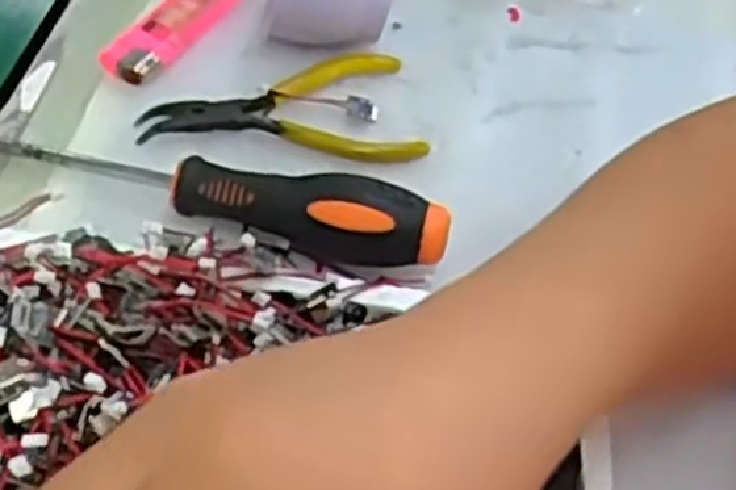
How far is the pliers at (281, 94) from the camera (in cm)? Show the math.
Opposite edges: (135, 142), (428, 142)
Real size across the line of sight ≈ 12.4 cm
Apparent size = 428 − 135 = 293 px
Focal length ≈ 1000 px
Depth = focal length × real size / apparent size = 1000 × 12.4 / 293 = 42.3 cm
